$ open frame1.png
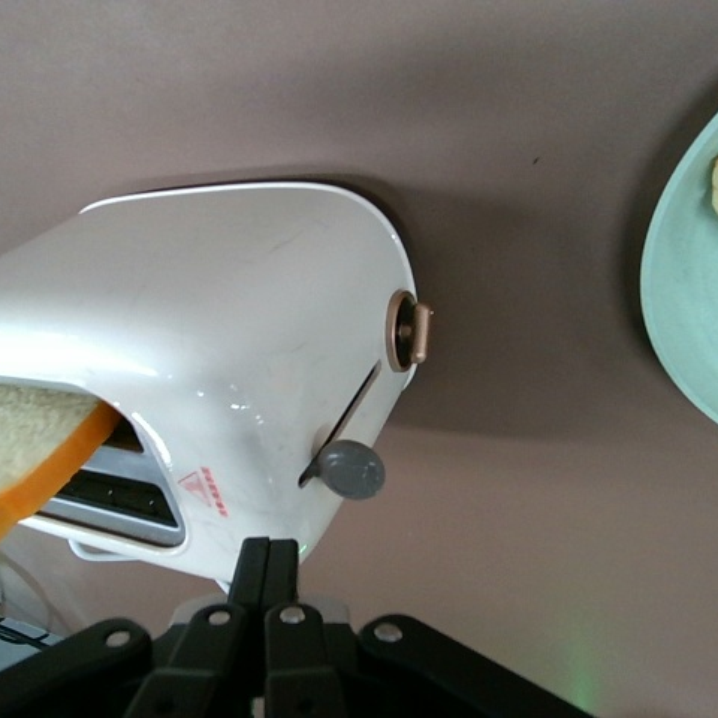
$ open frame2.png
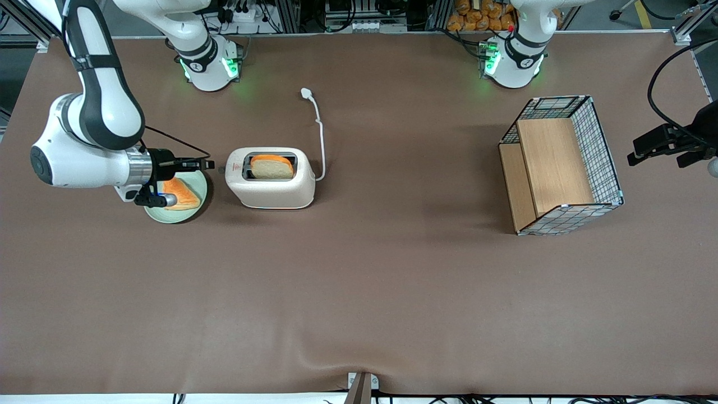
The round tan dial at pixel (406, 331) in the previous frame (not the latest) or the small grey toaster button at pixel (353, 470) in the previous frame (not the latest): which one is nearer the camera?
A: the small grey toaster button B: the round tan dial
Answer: A
